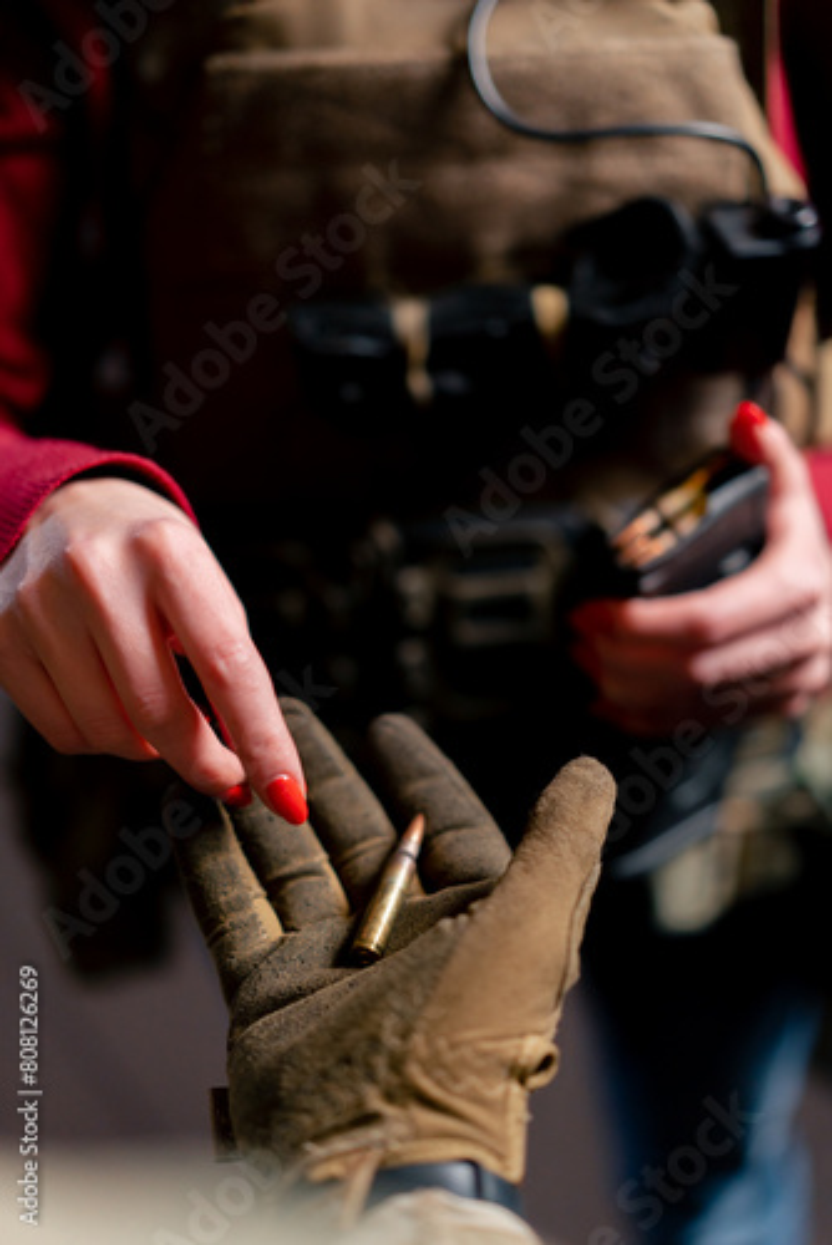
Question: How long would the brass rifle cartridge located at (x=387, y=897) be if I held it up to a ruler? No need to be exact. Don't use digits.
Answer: Fifty-three millimetres.

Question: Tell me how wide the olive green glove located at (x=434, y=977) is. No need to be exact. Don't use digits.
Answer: One hundred twelve millimetres.

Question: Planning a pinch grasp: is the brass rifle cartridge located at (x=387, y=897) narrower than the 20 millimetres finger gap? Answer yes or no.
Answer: Yes.

